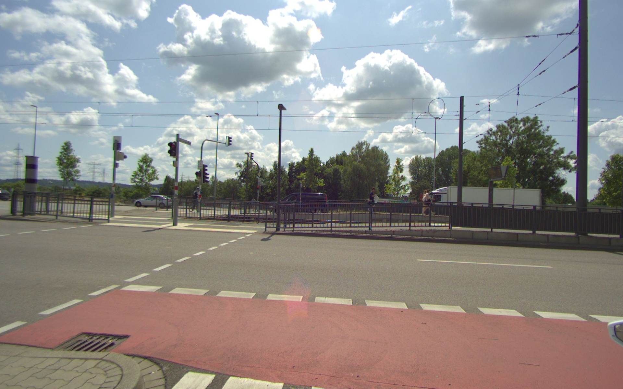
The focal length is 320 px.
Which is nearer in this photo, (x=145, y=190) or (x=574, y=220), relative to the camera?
(x=574, y=220)

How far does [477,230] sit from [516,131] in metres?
47.9

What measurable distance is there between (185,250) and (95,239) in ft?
9.54

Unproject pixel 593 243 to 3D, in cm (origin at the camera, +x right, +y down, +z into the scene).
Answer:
(922, 149, 1055)

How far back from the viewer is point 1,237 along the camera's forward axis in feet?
27.0

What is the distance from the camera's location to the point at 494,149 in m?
54.0

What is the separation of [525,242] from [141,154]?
46.3 metres

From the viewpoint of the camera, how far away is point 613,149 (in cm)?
4000

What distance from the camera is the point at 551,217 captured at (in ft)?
36.5

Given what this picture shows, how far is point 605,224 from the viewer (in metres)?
11.1

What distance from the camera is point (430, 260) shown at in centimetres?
748

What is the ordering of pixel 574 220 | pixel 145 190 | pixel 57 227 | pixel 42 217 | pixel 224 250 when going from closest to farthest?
pixel 224 250, pixel 57 227, pixel 574 220, pixel 42 217, pixel 145 190

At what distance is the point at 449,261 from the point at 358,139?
63850 mm

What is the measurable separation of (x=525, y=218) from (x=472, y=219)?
1.82 metres

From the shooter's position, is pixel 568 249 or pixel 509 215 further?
pixel 509 215

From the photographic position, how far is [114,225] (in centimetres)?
1171

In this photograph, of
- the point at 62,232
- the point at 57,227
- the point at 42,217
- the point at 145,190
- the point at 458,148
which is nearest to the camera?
the point at 62,232

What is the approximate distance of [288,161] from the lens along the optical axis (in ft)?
234

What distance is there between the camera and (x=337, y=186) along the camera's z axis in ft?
230

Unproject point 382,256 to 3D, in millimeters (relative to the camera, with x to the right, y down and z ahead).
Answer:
(1652, 1380, 7739)

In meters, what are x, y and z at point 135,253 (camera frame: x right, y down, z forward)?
(-3.98, 1.22, 7.11)

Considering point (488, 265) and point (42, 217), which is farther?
point (42, 217)

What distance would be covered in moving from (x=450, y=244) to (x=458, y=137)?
15.5 meters
